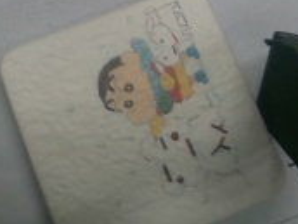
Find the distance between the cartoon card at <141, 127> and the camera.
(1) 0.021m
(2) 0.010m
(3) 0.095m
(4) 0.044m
(3) 0.095m
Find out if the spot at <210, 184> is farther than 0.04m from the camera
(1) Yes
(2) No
(1) Yes
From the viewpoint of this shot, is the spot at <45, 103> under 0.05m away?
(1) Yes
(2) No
(2) No
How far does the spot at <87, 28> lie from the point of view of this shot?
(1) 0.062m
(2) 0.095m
(2) 0.095m
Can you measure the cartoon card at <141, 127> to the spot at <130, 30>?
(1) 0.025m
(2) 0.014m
(1) 0.025m
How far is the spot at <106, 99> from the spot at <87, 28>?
0.019m
